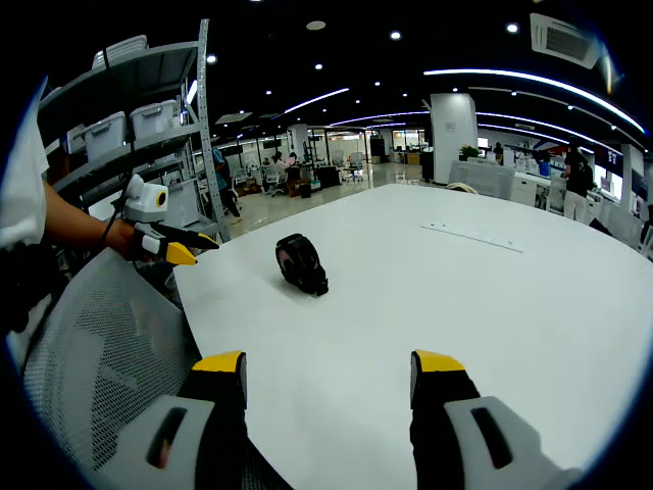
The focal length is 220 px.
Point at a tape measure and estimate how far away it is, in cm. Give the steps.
Position in the image: (298, 259)
Endpoints: (288, 236), (312, 293)
Apparent span = √((312 - 288)² + (293 - 236)²) = 62 px
Actual span ≈ 10.2 cm
Distance = focal length · actual span / apparent span = 220 · 10.2 / 62 = 36.2 cm
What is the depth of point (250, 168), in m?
5.182
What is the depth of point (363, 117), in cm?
510.8
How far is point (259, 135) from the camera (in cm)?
506.3
